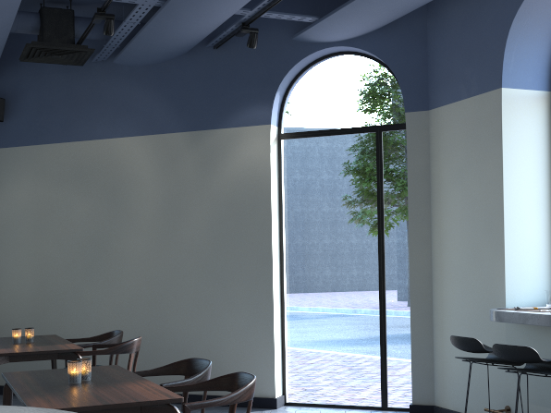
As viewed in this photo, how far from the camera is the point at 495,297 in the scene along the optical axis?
6347 millimetres

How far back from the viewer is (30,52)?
796 centimetres

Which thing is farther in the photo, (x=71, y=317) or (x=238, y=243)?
(x=71, y=317)

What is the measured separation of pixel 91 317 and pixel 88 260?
23.4 inches

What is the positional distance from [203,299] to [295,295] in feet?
2.95

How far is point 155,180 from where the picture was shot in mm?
8215

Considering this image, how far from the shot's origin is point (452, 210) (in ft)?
22.6

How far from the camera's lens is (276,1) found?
6.64m

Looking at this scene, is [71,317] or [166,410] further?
[71,317]

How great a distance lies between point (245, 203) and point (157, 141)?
3.77ft

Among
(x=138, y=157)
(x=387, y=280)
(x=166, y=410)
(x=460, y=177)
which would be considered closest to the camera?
(x=166, y=410)

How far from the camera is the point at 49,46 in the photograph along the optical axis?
24.9ft

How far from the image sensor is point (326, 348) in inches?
302

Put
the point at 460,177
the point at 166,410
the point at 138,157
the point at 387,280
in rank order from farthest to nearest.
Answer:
the point at 138,157, the point at 387,280, the point at 460,177, the point at 166,410

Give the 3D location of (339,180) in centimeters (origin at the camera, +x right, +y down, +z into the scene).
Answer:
(60, -24, 773)

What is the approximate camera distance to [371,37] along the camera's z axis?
7.47 metres

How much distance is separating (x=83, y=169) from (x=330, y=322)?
3035 millimetres

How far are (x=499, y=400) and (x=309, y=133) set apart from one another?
3045 mm

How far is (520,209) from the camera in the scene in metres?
6.35

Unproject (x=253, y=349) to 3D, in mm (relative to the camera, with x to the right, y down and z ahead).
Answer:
(-207, 1363, 7726)

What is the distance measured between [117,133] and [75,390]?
4.65 m

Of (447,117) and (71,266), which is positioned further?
(71,266)

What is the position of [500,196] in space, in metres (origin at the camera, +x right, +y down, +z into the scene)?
(1.73, -0.08, 6.33)
